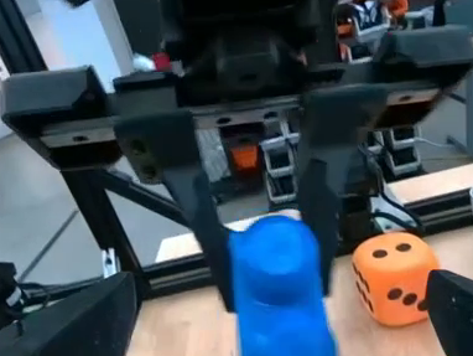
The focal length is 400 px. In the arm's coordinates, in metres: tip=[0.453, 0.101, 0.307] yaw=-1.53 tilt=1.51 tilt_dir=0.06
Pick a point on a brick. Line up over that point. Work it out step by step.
Brick: pixel (279, 318)
Where the gripper would land: (301, 354)
Error right in the image ≈ -0.004 m
Error up in the image ≈ 0.010 m
Image right, in the arm's axes = (cos(yaw), sin(yaw)) = (cos(-1.53), sin(-1.53)) = (0.041, -0.999)
Image up, in the arm's axes = (-sin(yaw), cos(yaw)) = (0.999, 0.041)
Move = error right × image right + error up × image up = -0.004 × (0.041, -0.999) + 0.010 × (0.999, 0.041) = (0.010, 0.004) m
Goal = tip + move = (0.453, 0.101) + (0.010, 0.004) = (0.463, 0.105) m
Distance to move = √(0.010² + 0.004²) = 0.011 m
Lined up before moving (within 0.02 m)? 0.011 < 0.02, so yes
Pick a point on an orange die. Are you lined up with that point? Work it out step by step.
Orange die: pixel (390, 278)
Where the gripper would land: (301, 354)
Error right in the image ≈ 0.092 m
Error up in the image ≈ 0.273 m
Image right, in the arm's axes = (cos(yaw), sin(yaw)) = (cos(-1.53), sin(-1.53)) = (0.041, -0.999)
Image up, in the arm's axes = (-sin(yaw), cos(yaw)) = (0.999, 0.041)
Move = error right × image right + error up × image up = 0.092 × (0.041, -0.999) + 0.273 × (0.999, 0.041) = (0.276, -0.081) m
Goal = tip + move = (0.453, 0.101) + (0.276, -0.081) = (0.729, 0.020) m
Distance to move = √(0.276² + (-0.081)²) = 0.288 m
Lined up (within 0.02 m)? 0.288 ≥ 0.02, so no
